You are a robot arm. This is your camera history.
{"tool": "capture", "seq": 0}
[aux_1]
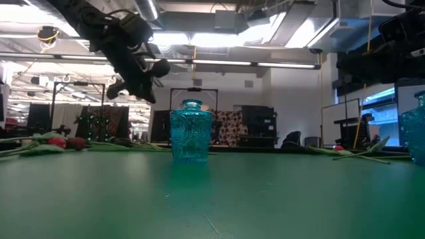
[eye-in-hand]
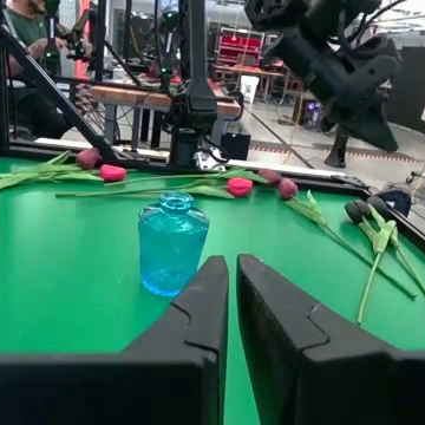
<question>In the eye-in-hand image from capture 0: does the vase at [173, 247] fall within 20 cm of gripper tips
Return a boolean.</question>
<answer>false</answer>
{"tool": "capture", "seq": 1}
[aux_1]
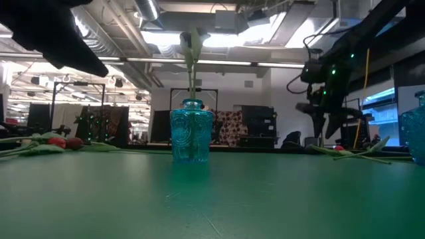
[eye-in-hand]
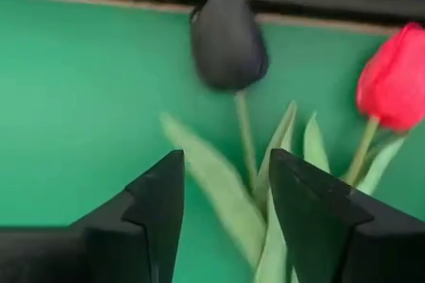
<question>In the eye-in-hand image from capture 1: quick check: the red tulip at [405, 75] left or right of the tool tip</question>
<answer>right</answer>
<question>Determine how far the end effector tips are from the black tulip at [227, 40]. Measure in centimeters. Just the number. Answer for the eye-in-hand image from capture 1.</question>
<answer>6.1</answer>
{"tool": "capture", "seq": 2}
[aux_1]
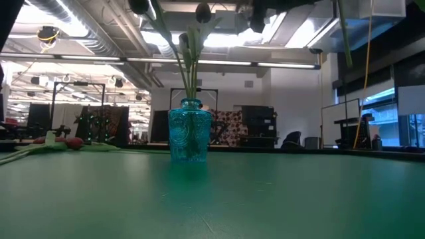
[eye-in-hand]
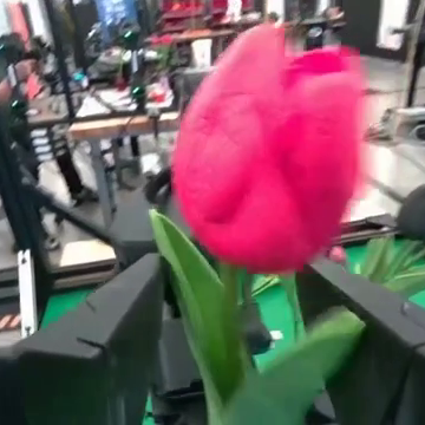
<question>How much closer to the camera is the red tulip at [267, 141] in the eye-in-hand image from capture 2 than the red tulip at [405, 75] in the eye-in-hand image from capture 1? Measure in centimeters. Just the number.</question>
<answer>6.6</answer>
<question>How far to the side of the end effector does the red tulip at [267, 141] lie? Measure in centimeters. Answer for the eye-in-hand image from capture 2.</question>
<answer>right 0.4</answer>
